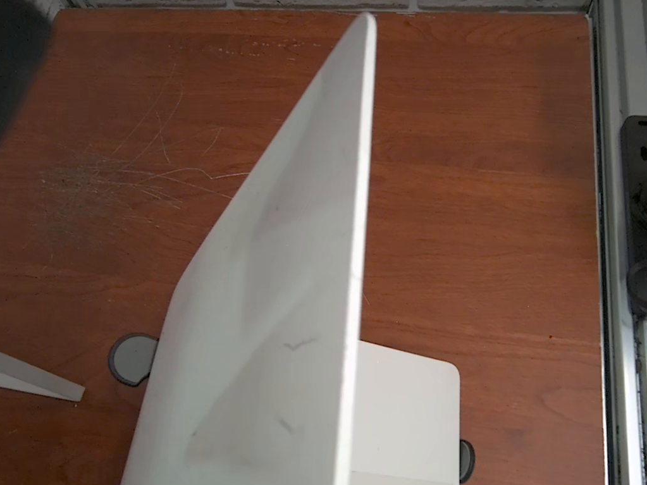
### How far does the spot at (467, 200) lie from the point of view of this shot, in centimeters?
41.2cm

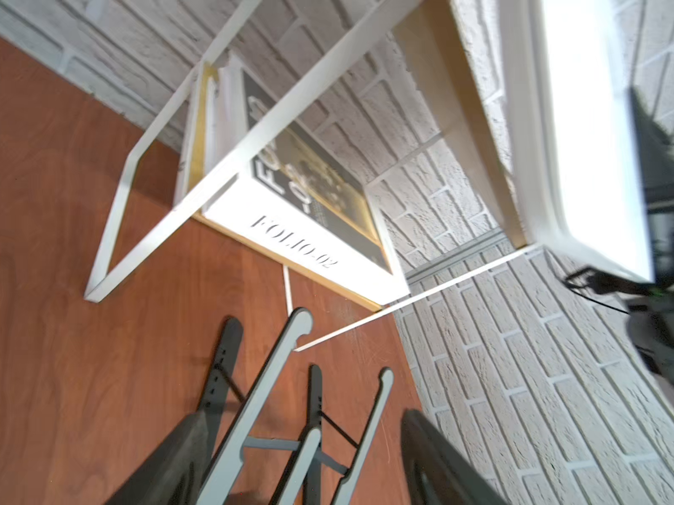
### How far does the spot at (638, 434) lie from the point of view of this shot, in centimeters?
60.2cm

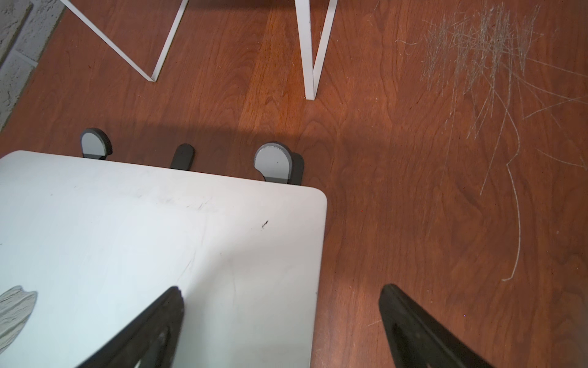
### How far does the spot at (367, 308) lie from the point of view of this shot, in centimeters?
22.3cm

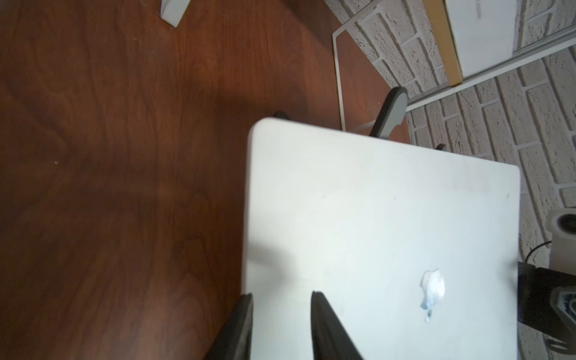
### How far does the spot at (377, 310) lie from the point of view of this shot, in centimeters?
13.6cm

